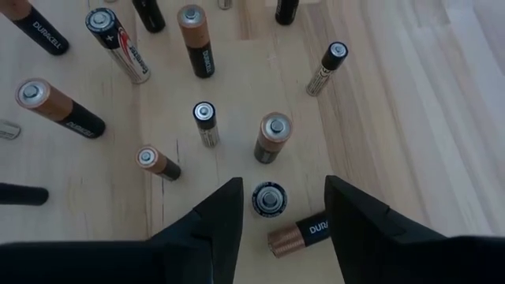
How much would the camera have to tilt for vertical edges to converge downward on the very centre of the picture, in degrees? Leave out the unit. 16
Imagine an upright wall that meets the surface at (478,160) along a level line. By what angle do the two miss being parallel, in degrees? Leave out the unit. 90
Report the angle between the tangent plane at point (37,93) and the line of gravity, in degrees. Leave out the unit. 82
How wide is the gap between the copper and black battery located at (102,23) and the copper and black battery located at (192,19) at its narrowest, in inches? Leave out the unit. 1
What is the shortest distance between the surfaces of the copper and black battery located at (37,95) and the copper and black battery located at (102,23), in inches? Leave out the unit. 1
